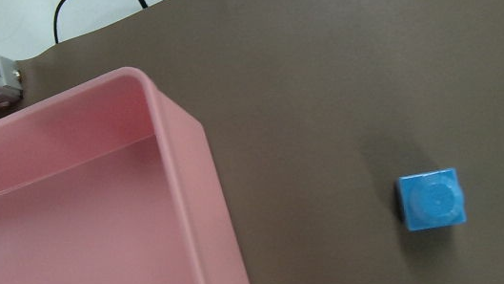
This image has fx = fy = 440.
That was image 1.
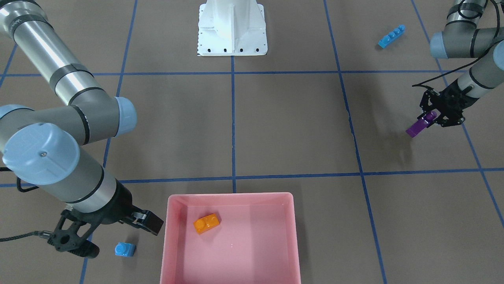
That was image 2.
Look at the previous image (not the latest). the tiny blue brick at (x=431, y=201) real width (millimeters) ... 36
